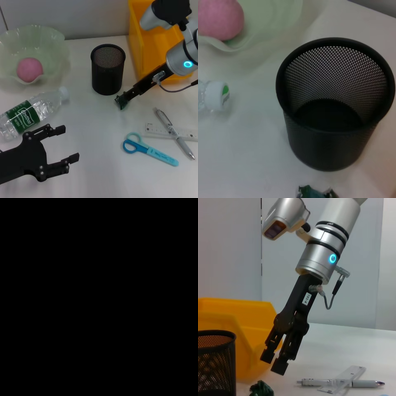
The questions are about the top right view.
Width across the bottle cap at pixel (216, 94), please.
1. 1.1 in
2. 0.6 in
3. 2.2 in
1. 1.1 in
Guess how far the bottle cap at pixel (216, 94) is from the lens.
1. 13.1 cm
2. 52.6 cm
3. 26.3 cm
3. 26.3 cm
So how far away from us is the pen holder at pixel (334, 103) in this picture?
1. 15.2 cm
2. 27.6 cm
2. 27.6 cm
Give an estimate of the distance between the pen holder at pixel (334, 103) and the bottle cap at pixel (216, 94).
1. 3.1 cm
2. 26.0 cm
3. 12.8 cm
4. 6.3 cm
3. 12.8 cm
